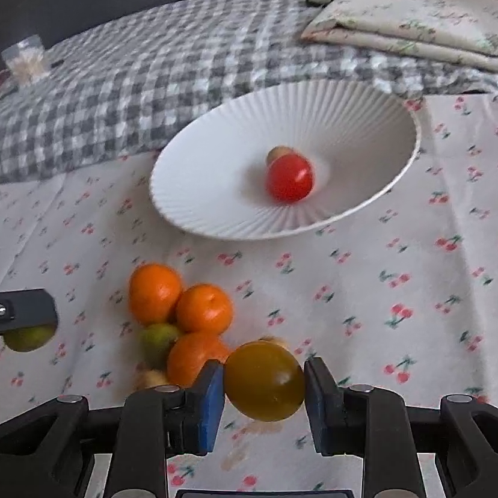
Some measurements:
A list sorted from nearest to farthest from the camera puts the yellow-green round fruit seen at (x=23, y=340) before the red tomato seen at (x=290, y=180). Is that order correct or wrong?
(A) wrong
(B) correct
B

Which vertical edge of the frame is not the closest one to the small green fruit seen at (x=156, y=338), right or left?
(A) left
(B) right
B

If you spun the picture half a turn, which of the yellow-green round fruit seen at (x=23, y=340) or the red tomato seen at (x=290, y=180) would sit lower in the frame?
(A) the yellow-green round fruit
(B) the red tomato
B

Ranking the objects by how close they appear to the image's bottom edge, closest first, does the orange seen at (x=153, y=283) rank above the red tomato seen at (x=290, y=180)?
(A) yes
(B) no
A

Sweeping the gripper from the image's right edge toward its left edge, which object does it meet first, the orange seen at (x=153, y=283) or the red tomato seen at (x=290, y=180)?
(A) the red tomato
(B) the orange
A

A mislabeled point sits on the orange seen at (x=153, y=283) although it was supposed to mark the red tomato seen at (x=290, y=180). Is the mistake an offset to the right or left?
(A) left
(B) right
A

